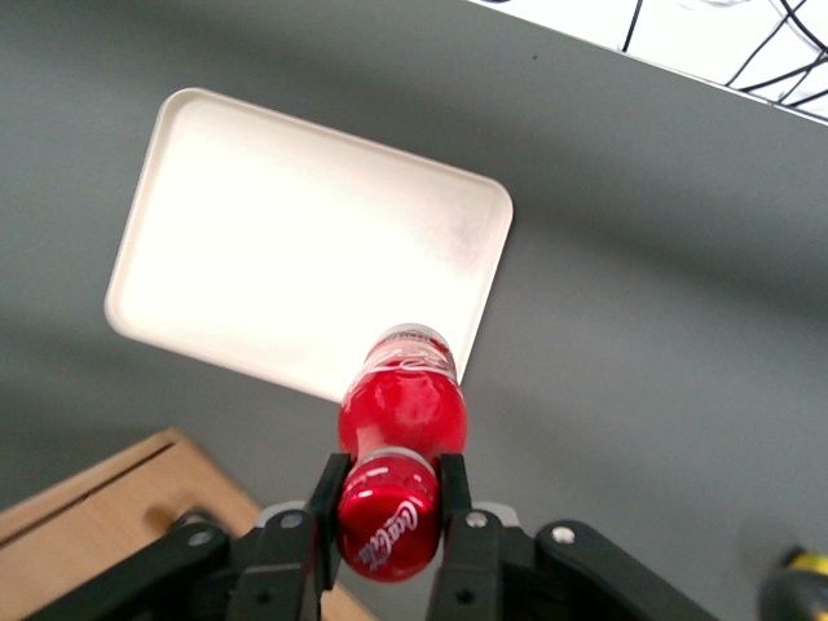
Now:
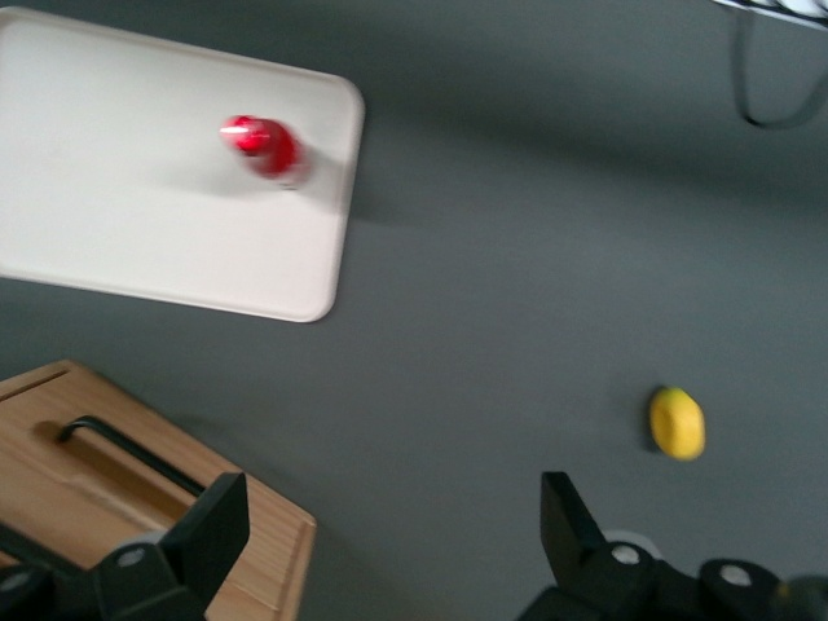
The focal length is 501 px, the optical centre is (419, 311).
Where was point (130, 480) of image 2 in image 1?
hidden
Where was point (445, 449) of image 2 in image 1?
hidden
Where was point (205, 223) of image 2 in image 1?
[337, 309]
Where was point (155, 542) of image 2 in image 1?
on the gripper
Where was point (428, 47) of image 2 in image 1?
[588, 162]
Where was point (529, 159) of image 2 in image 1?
[678, 284]
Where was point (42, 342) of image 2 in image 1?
[151, 408]
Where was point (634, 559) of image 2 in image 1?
on the gripper
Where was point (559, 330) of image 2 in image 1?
[690, 468]
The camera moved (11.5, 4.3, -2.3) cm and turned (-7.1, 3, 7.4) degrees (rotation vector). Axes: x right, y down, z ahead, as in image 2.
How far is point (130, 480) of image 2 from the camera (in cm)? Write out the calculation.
In image 1: hidden, so can't triangulate
Estimated depth ≈ 45.6 cm
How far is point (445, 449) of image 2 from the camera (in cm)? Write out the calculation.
In image 1: hidden, so can't triangulate
Estimated depth ≈ 60.5 cm
